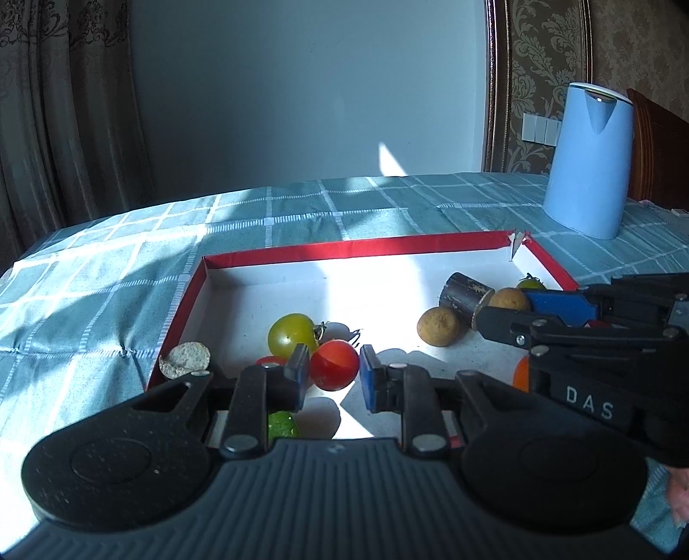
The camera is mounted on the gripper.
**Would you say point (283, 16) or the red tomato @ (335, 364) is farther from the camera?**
point (283, 16)

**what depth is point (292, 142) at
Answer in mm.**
around 1001 mm

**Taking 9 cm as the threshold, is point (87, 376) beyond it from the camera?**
yes

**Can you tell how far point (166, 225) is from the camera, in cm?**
around 42.6 cm

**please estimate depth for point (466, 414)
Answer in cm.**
around 7.6 cm

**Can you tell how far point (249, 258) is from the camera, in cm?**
around 28.1 cm

